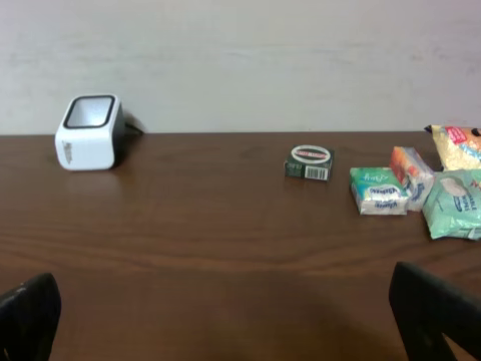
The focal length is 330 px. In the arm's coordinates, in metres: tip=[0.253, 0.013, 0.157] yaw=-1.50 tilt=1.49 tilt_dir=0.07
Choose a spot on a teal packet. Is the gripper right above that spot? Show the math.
Teal packet: pixel (464, 215)
Where the gripper would land: below the picture
Gap right in the picture: about 0.254 m
Gap up in the picture: about 0.214 m
Picture right, in the arm's axes = (cos(yaw), sin(yaw)) = (cos(-1.50), sin(-1.50)) = (0.071, -0.997)
Picture up, in the arm's axes = (-sin(yaw), cos(yaw)) = (0.997, 0.071)
Move = gap right * picture right + gap up * picture up = 0.254 * (0.071, -0.997) + 0.214 * (0.997, 0.071) = (0.231, -0.238) m
Target = tip + move = (0.253, 0.013) + (0.231, -0.238) = (0.484, -0.225) m
Length of the move = sqrt(0.231^2 + (-0.238)^2) = 0.332 m
Lined up (within 0.02 m)? 0.332 >= 0.02, so no
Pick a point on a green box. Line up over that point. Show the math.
Green box: pixel (308, 163)
Where the gripper would land: below the picture
Gap right in the picture: about 0.120 m
Gap up in the picture: about 0.342 m
Picture right, in the arm's axes = (cos(yaw), sin(yaw)) = (cos(-1.50), sin(-1.50)) = (0.071, -0.997)
Picture up, in the arm's axes = (-sin(yaw), cos(yaw)) = (0.997, 0.071)
Move = gap right * picture right + gap up * picture up = 0.120 * (0.071, -0.997) + 0.342 * (0.997, 0.071) = (0.349, -0.095) m
Target = tip + move = (0.253, 0.013) + (0.349, -0.095) = (0.602, -0.082) m
Length of the move = sqrt(0.349^2 + (-0.095)^2) = 0.362 m
Lined up already (within 0.02 m)? 0.362 >= 0.02, so no
